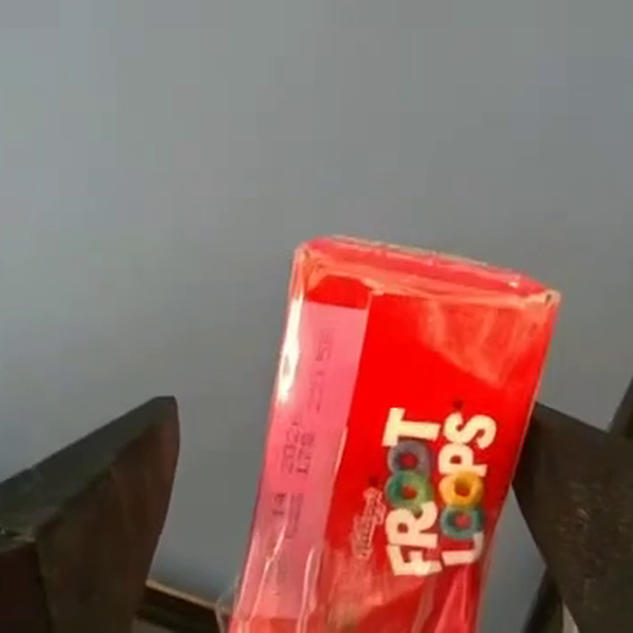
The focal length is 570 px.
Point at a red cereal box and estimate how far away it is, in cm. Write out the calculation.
Location: (415, 343)
Edge pixels: (269, 431), (512, 474)
Size in the image = sqrt((512 - 269)^2 + (474 - 431)^2) = 247 px
Physical size: about 3.9 cm
Distance = focal length * physical size / size in the image = 570 * 3.9 / 247 = 9.0 cm
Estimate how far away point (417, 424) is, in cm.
8.9
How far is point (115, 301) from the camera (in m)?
0.210
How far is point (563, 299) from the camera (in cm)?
20.5
